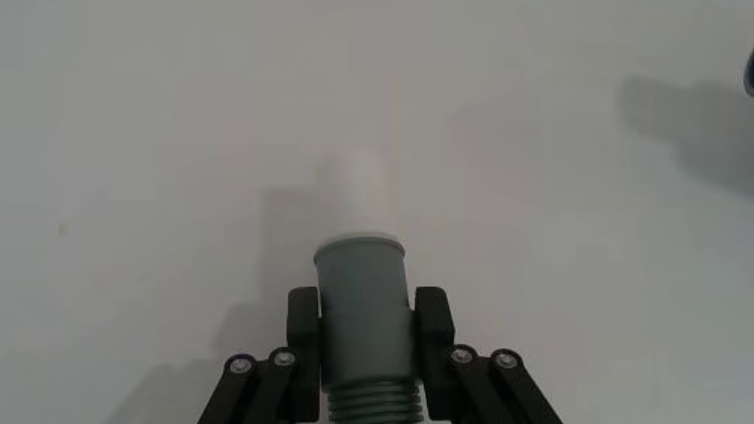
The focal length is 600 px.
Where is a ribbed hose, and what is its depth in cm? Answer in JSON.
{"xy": [383, 405], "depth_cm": 15.5}
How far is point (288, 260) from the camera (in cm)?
20.9
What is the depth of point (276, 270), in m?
0.207
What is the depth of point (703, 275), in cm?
21.1
